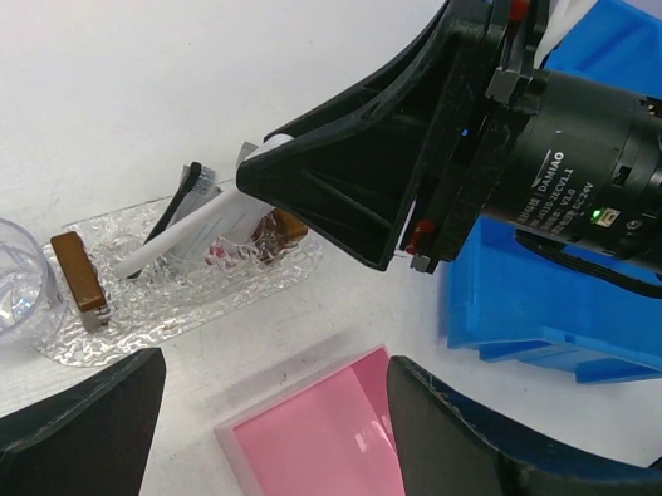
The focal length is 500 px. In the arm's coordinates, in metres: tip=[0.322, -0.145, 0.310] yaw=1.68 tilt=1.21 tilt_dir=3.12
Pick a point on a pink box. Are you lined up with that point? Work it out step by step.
Pink box: pixel (310, 455)
Going straight down, the gripper lands at: (172, 424)
Offset right in the image: about 0.124 m
Offset up in the image: about -0.024 m
Image right, in the arm's axes = (cos(yaw), sin(yaw)) = (cos(1.68), sin(1.68)) = (-0.109, 0.994)
Image up, in the arm's axes = (-sin(yaw), cos(yaw)) = (-0.994, -0.109)
Move = offset right * image right + offset up * image up = 0.124 * (-0.109, 0.994) + (-0.024) * (-0.994, -0.109) = (0.010, 0.126) m
Goal = tip + move = (0.322, -0.145) + (0.010, 0.126) = (0.332, -0.019) m
Distance to move = sqrt(0.010^2 + 0.126^2) = 0.126 m
Lined up (within 0.02 m)? 0.126 >= 0.02, so no
